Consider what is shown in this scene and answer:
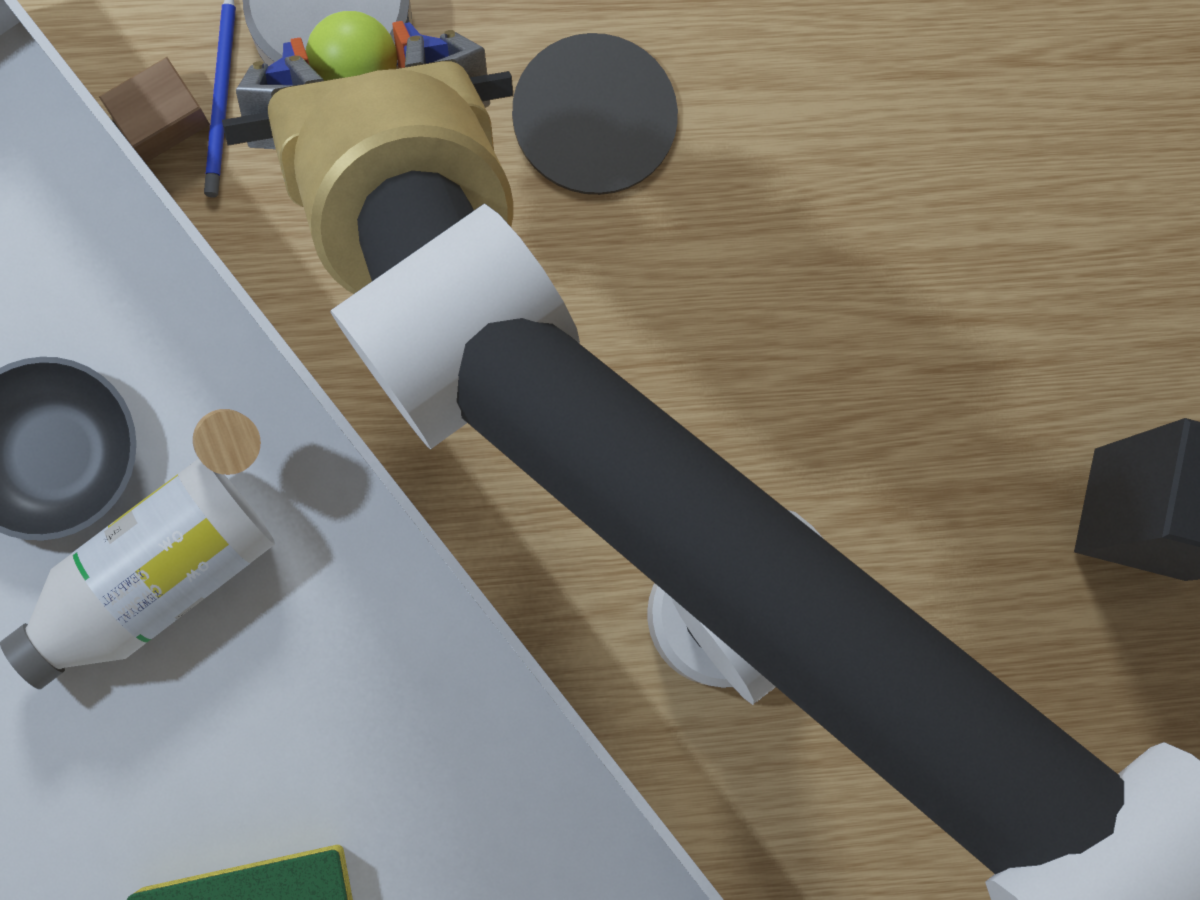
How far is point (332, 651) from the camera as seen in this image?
740 mm

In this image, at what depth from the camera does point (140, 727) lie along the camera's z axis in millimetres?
730

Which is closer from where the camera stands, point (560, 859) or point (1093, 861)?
point (1093, 861)

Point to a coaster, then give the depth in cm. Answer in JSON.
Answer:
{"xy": [594, 113], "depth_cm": 78.6}

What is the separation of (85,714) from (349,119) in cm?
36.3

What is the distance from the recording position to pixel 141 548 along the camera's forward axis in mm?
687

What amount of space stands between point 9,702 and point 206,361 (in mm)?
195

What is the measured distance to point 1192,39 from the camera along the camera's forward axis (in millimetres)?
818

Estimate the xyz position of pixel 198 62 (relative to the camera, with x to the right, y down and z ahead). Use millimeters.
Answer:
(-213, -206, 780)

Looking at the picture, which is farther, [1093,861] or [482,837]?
[482,837]

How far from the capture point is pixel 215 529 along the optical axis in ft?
2.268

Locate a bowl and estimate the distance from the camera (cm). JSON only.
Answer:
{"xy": [60, 447], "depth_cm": 74.1}

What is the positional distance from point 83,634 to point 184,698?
7.1 centimetres

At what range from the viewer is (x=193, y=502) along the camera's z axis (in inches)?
27.23

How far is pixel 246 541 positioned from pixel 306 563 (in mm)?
51

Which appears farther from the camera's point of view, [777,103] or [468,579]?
[777,103]

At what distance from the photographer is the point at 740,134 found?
0.794 metres

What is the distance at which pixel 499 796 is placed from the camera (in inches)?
28.98

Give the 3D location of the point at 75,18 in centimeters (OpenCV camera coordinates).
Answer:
(-27.8, -22.9, 77.9)
